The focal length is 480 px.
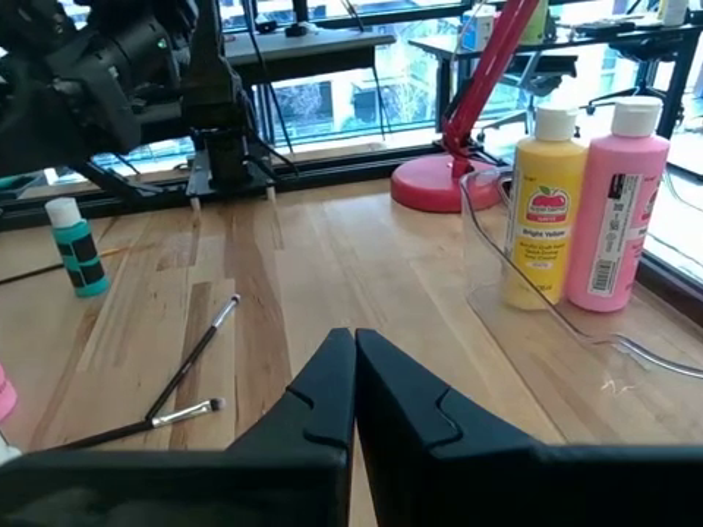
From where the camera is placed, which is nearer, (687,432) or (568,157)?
(687,432)

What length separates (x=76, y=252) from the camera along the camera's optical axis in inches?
17.51

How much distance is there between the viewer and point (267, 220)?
1.997ft

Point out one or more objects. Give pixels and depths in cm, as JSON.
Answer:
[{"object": "yellow bottle", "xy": [544, 205], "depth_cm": 36.6}]

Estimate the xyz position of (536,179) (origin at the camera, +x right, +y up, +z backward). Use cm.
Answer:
(13.4, 6.1, -35.7)

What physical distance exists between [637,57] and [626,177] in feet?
11.775

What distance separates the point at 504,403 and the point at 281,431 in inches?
11.77

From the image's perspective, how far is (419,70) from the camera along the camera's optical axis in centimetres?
338.8

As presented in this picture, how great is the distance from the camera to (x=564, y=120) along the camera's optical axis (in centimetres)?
34.6

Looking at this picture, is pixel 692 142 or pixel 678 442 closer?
pixel 678 442

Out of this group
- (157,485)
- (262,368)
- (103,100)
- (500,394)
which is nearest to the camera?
(157,485)

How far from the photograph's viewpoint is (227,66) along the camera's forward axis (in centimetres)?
58.6

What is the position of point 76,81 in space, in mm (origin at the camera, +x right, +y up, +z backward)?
(-170, 113, -279)

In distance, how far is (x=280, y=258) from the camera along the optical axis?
51.7 cm

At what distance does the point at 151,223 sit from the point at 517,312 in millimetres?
469

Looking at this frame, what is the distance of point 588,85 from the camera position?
3624 mm

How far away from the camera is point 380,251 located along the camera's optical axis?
20.42 inches

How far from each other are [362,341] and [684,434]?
11.77 inches
